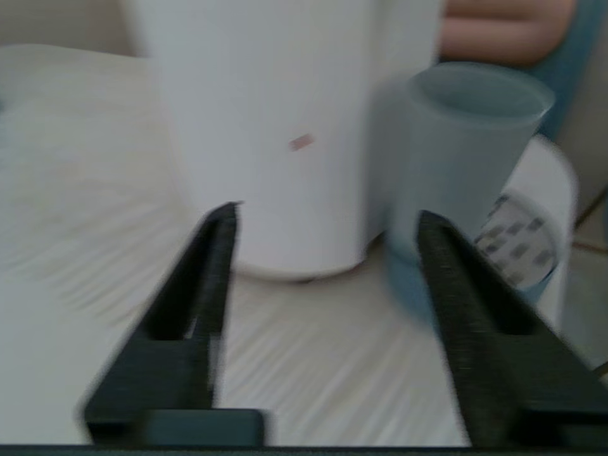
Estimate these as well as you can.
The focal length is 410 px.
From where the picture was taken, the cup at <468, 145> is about 228 millimetres away.
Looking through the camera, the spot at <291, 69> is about 230 millimetres away.
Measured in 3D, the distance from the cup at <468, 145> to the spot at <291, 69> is 106 millimetres.
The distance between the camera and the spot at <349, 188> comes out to 290 millimetres.
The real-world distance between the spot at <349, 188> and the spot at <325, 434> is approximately 160 millimetres.
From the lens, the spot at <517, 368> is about 75 millimetres away.
